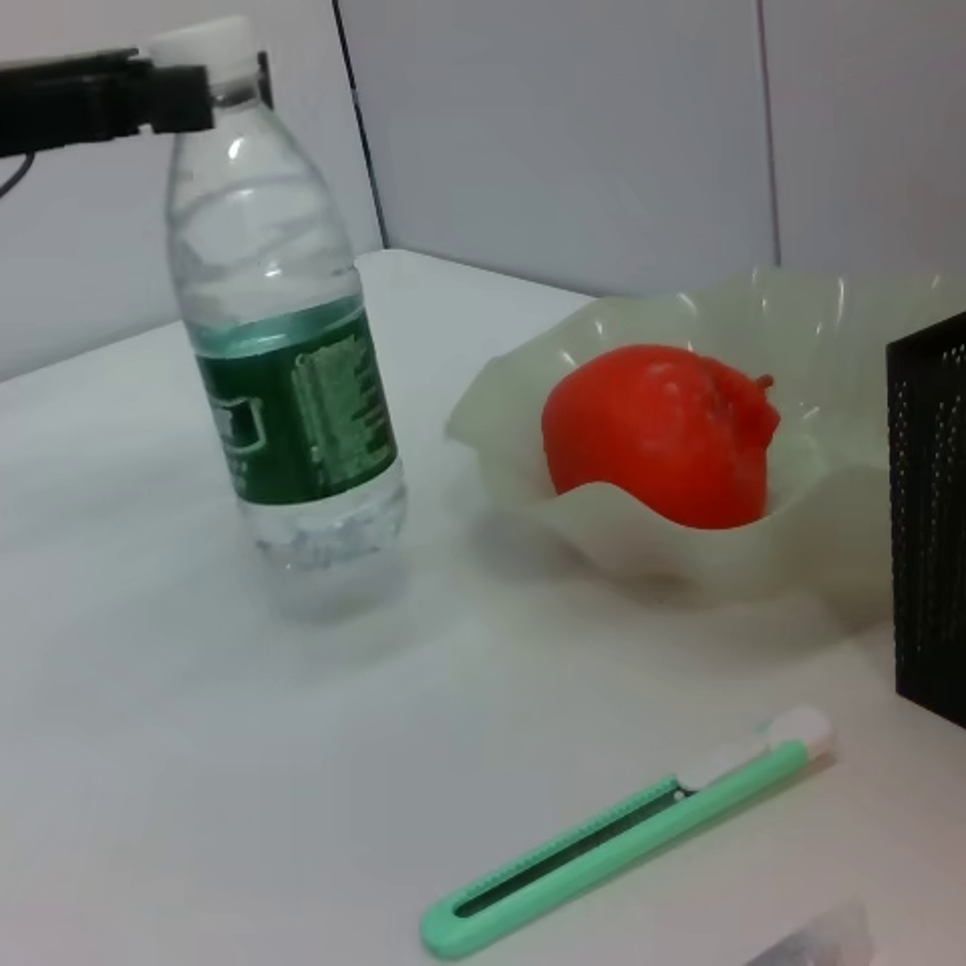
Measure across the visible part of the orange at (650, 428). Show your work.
Physical size ≈ 8.3 cm
Endpoints: (547, 402), (767, 459)
Size in pixels = √((767 - 547)² + (459 - 402)²) = 227 px
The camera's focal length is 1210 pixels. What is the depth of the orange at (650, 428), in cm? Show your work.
Depth = focal length · physical size / size in pixels = 1210 · 8.3 / 227 = 44.2 cm
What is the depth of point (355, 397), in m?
0.421
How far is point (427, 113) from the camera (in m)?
0.825
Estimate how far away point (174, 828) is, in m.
0.378
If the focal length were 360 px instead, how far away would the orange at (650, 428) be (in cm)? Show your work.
Depth = focal length · physical size / size in pixels = 360 · 8.3 / 227 = 13.2 cm
